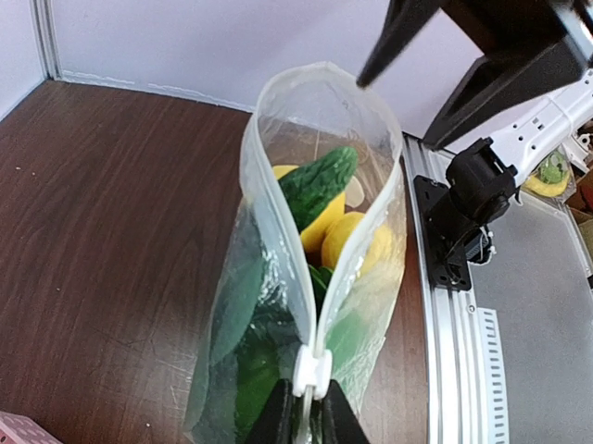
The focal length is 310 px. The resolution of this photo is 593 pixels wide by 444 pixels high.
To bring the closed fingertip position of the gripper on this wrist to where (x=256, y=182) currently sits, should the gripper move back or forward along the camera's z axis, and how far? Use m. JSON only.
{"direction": "forward", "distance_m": 0.024}

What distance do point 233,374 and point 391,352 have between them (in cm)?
25.2

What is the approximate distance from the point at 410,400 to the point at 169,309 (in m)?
0.264

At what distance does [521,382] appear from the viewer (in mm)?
322

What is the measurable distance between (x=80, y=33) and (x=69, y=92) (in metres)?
0.124

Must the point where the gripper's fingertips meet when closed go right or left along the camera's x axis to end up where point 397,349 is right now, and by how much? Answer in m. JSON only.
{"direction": "right", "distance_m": 0.100}

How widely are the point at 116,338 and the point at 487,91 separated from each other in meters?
0.325

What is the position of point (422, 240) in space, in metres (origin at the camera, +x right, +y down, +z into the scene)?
(0.166, 0.012, 0.415)

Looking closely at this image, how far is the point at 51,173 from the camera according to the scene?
1.026 ft

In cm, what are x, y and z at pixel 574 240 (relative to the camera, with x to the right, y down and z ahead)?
(66.7, 2.1, 57.0)

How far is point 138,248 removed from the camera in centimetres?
30.0

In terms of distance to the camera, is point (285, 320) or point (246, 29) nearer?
point (285, 320)

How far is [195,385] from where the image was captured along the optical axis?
241mm

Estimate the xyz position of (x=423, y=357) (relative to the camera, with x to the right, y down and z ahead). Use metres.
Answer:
(0.135, 0.143, 0.317)

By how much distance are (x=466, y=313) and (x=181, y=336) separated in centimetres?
34.3

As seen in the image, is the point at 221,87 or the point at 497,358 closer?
the point at 497,358

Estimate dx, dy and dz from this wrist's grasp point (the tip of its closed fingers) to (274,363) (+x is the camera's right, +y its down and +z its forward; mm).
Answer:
(-11, -10, 3)

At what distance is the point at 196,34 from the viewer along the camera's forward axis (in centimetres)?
41.9

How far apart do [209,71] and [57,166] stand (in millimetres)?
297

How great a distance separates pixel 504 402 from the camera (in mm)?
301

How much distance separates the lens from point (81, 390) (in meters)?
0.205

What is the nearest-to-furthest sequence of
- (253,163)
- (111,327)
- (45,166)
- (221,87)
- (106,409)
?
(253,163)
(106,409)
(111,327)
(45,166)
(221,87)

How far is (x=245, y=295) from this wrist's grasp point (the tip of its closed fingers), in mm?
40

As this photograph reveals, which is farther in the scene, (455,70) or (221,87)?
(221,87)

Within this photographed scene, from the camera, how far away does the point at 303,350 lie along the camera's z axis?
8.6 cm

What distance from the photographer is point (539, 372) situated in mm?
337

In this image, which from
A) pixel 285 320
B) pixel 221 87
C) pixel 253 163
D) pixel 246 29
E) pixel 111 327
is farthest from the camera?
pixel 221 87
